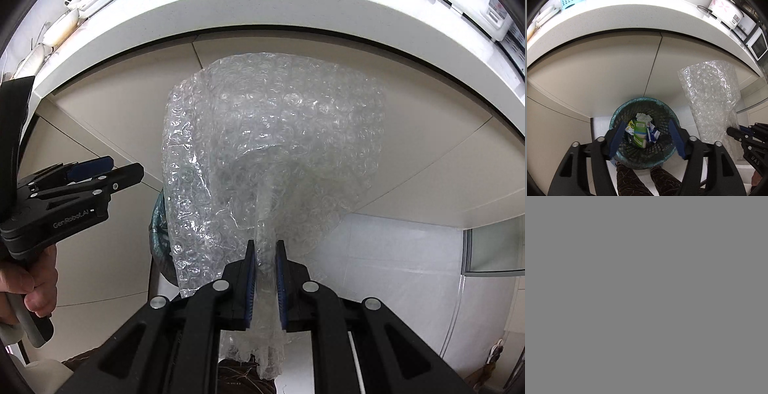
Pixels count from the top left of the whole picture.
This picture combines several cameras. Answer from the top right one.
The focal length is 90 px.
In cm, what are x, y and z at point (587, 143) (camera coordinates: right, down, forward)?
(-44.9, 33.3, 54.3)

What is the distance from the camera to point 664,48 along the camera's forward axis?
16.6 cm

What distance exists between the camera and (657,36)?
5.44 inches

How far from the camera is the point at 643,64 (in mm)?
209

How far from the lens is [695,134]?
2.833ft

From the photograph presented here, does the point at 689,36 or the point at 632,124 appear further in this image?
the point at 632,124

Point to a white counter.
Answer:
(602, 19)

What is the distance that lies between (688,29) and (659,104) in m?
0.301

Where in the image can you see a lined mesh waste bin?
[662, 159]

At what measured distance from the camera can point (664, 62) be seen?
8.24 inches

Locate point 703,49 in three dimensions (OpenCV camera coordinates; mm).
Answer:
(136, -118, 167)

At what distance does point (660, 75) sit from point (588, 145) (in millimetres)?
247

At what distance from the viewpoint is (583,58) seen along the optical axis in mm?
145

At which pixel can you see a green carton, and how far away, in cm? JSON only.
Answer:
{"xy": [639, 134], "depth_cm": 49.6}

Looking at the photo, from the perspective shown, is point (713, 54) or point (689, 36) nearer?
point (689, 36)

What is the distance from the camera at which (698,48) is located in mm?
165

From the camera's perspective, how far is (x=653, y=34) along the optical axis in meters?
0.134

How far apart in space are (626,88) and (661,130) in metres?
0.305

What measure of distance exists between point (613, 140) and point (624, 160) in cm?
27.7

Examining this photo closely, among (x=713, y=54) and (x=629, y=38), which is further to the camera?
(x=713, y=54)

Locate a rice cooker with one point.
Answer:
(725, 11)
